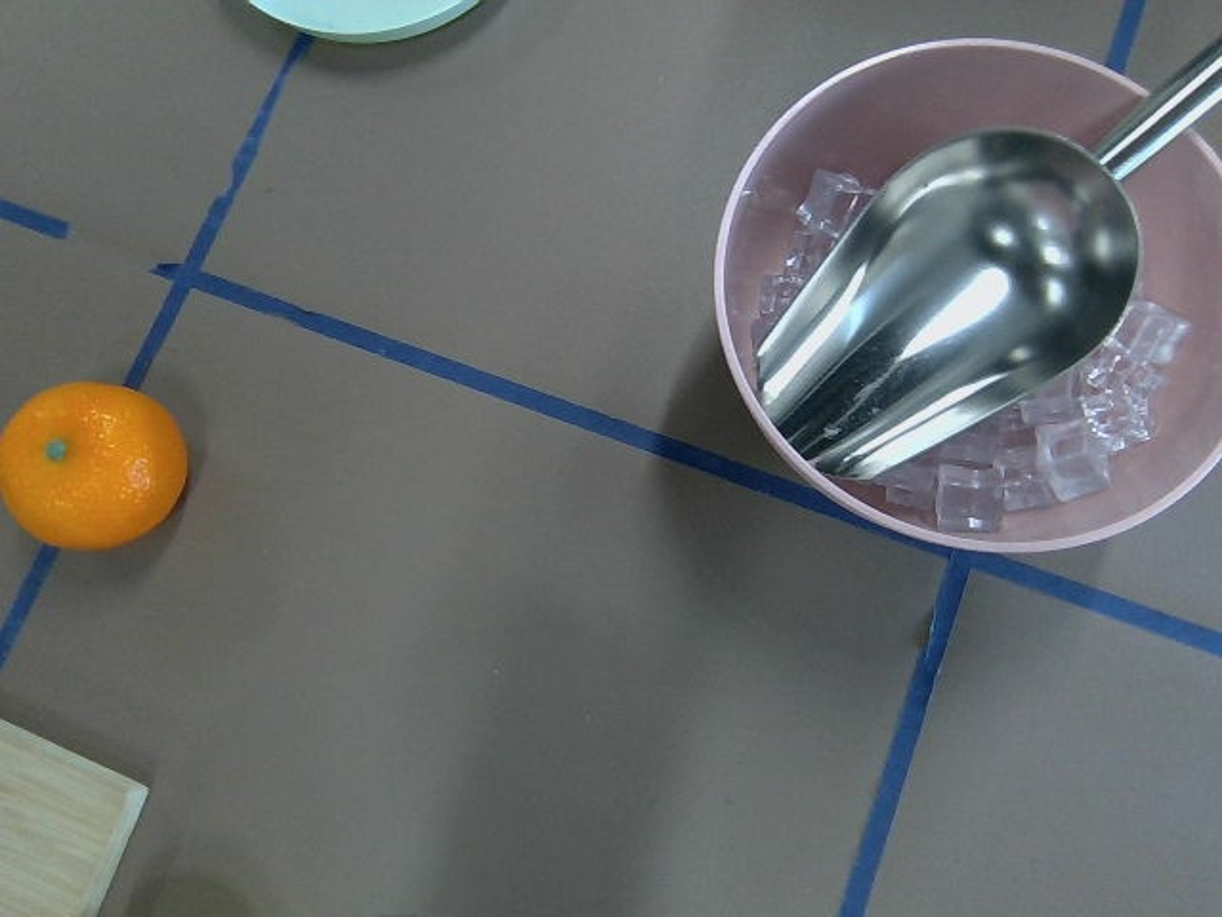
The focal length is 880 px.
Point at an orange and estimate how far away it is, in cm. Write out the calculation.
Position in the image: (90, 449)
Endpoints: (93, 383), (93, 547)
Span in the image = 547 − 383 = 164 px
Physical span ≈ 7.3 cm
Depth = focal length × physical span / span in the image = 880 × 7.3 / 164 = 39.2 cm
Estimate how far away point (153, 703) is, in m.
0.41
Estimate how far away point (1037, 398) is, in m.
0.36
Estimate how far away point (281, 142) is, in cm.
46.2
